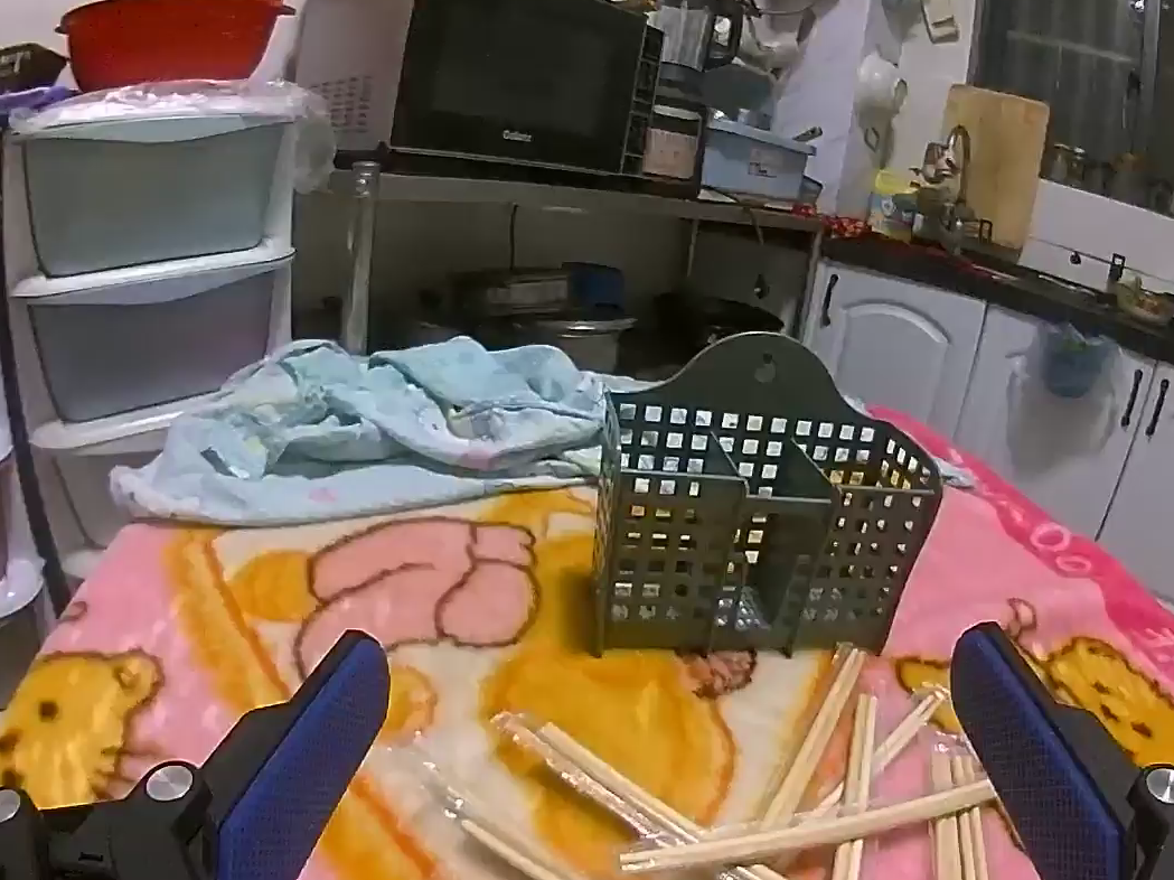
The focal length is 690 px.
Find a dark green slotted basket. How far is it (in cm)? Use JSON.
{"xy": [762, 516], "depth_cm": 35.3}
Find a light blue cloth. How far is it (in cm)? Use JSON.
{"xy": [321, 431], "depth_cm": 45.1}
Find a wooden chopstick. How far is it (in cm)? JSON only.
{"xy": [830, 830], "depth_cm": 23.7}
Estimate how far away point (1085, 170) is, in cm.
160.9
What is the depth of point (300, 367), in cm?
60.7
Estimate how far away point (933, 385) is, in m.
1.49
